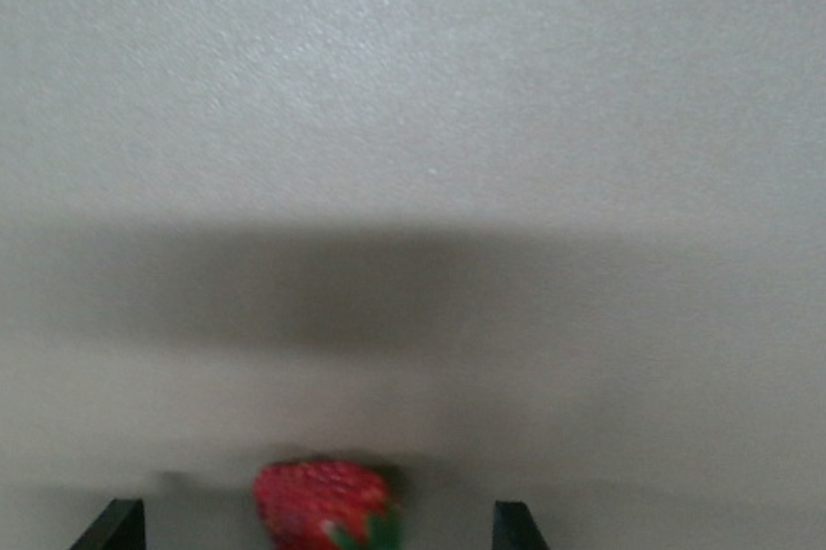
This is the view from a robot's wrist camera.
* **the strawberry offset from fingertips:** 4 mm right, 9 mm up, 18 mm back
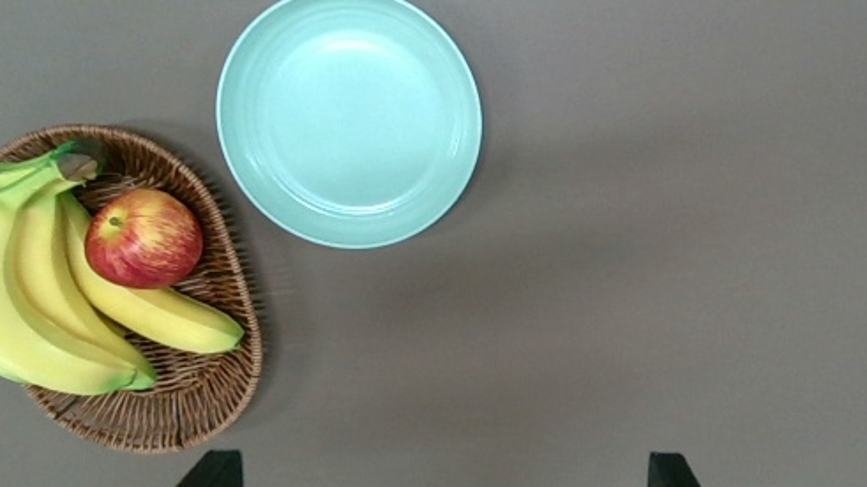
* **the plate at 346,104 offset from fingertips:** 102 mm left, 110 mm up, 379 mm forward
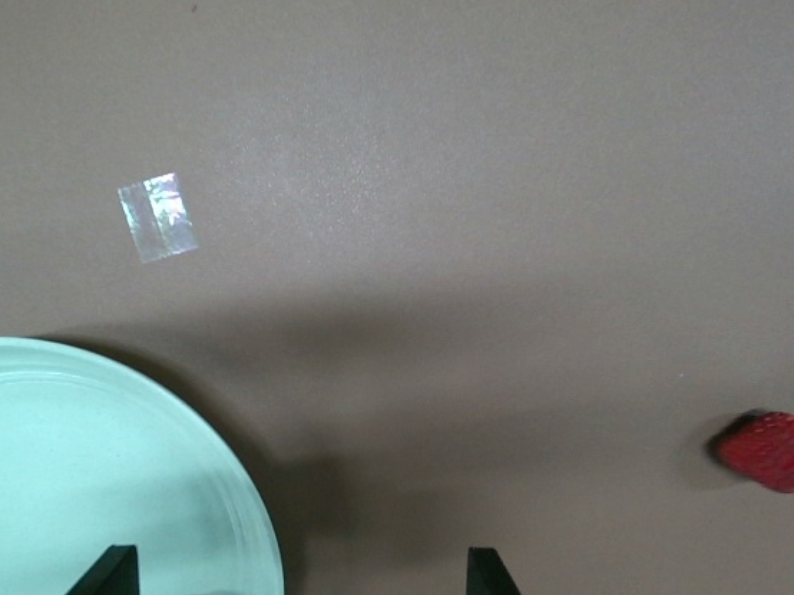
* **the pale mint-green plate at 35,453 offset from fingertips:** 114 mm left, 14 mm up, 62 mm forward
